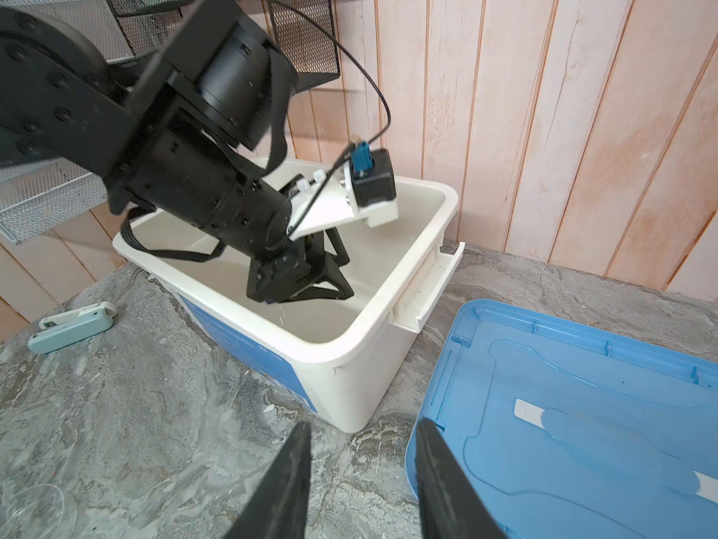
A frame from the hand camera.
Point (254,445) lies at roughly 32.7 cm from the camera.
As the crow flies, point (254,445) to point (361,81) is 48.9 cm.
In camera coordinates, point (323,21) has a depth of 44.6 cm.
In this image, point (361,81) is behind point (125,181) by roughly 29.1 cm.
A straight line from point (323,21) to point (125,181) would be 41.2 cm long.
